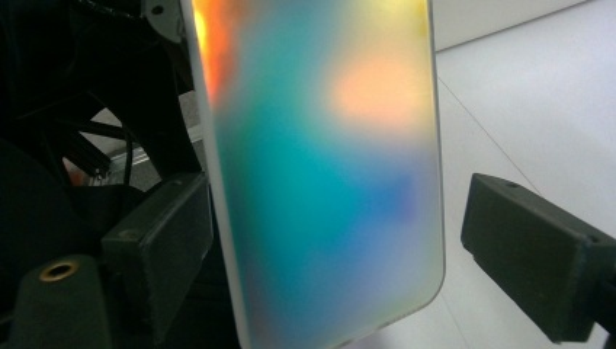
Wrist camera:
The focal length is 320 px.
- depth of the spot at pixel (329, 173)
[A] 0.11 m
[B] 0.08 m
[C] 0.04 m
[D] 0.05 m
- [B]
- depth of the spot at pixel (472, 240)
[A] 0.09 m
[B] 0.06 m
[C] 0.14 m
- [A]
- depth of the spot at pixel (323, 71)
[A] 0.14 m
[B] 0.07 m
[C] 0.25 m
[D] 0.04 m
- [B]
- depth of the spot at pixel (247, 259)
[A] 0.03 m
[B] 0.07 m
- [B]
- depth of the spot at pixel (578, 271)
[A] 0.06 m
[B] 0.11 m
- [A]
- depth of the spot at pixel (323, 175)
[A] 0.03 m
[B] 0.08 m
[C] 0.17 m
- [B]
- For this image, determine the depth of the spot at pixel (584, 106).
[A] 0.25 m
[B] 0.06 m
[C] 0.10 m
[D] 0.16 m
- [A]
